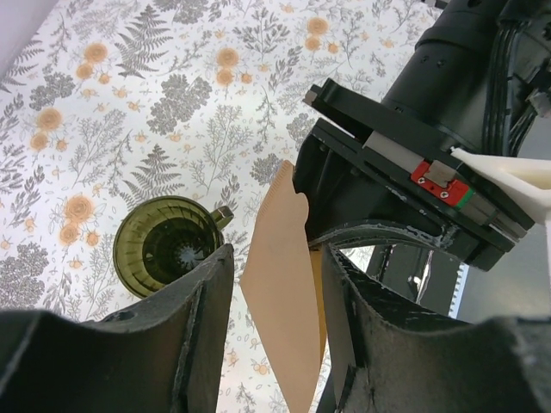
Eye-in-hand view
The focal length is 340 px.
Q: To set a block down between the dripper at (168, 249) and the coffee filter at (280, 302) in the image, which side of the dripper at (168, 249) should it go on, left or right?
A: right
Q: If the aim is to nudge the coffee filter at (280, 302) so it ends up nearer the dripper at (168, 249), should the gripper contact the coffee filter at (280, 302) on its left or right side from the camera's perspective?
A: right
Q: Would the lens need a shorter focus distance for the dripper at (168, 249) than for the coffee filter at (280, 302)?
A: no
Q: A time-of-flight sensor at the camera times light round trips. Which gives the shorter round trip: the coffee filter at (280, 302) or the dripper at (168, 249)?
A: the coffee filter
